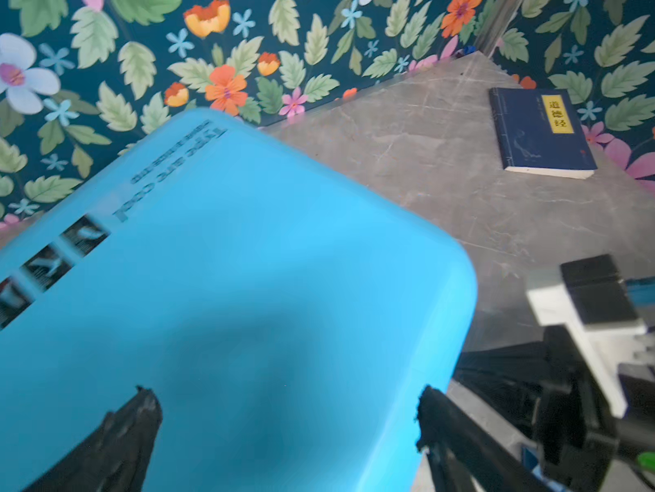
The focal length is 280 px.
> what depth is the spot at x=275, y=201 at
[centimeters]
19.0cm
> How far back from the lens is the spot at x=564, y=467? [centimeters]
21.0cm
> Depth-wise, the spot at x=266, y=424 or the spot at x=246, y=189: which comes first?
The spot at x=266, y=424
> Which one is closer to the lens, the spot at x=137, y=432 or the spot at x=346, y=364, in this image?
The spot at x=137, y=432
